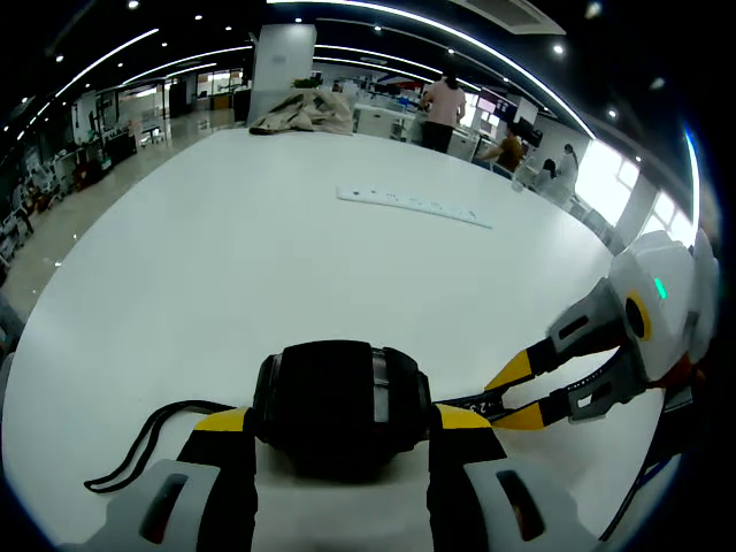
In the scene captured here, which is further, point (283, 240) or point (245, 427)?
point (283, 240)

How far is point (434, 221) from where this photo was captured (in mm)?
362

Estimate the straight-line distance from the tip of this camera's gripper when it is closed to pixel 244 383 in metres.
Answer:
0.088

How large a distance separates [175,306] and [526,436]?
337 mm

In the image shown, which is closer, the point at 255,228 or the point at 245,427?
the point at 245,427

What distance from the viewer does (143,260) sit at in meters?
0.207

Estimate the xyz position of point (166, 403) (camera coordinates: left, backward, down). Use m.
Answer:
(0.135, -0.125, 0.080)

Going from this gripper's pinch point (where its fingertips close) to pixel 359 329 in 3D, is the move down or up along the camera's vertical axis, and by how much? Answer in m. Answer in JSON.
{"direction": "up", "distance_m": 0.028}

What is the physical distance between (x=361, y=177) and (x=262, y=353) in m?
0.383

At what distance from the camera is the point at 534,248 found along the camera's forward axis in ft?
1.305

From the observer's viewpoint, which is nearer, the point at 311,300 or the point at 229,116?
the point at 311,300

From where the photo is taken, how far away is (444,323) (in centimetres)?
22.0

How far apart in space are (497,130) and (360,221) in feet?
11.741

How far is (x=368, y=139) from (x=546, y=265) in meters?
0.669

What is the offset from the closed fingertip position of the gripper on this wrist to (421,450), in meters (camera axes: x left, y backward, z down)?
(-0.045, -0.023, 0.051)

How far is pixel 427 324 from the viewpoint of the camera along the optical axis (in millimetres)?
217

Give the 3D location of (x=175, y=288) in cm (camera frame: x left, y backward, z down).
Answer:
(17.2, -19.3, -0.4)

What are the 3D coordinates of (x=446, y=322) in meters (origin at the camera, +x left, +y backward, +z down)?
(-0.091, -0.222, 0.029)

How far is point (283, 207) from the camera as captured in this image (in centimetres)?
31.3

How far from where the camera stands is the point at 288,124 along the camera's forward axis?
26.32 inches

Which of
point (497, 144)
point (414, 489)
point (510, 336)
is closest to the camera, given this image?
point (414, 489)

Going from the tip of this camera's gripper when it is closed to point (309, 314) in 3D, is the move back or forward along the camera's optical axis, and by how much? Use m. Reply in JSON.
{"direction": "forward", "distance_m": 0.087}

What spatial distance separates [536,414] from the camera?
0.120m

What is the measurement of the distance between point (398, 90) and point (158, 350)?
5888 mm

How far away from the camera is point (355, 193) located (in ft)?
1.227

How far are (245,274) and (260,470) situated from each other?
0.173 m

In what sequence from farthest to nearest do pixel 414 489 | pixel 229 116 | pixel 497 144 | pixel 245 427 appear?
1. pixel 229 116
2. pixel 497 144
3. pixel 414 489
4. pixel 245 427
